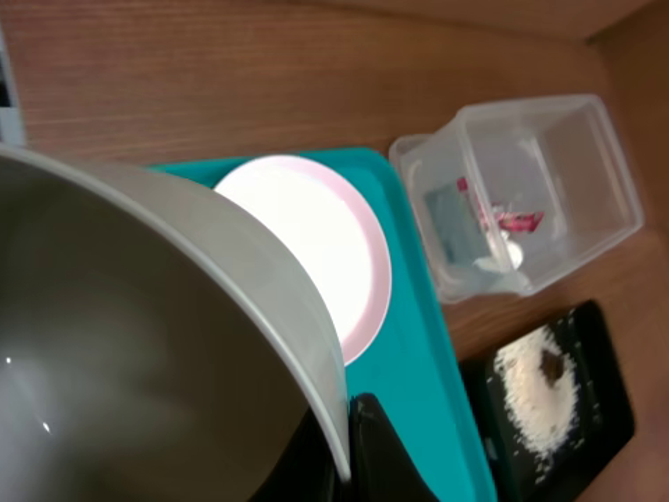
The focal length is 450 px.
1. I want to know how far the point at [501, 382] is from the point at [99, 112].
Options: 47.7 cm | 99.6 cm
47.7 cm
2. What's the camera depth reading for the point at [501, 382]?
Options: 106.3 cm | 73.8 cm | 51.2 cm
51.2 cm
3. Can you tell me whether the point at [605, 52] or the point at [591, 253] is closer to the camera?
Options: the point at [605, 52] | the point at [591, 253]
the point at [591, 253]
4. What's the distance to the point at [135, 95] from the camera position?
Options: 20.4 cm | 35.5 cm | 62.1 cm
35.5 cm
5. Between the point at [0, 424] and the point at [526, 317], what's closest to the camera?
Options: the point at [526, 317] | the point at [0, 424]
the point at [0, 424]
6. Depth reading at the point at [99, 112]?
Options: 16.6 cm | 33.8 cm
33.8 cm
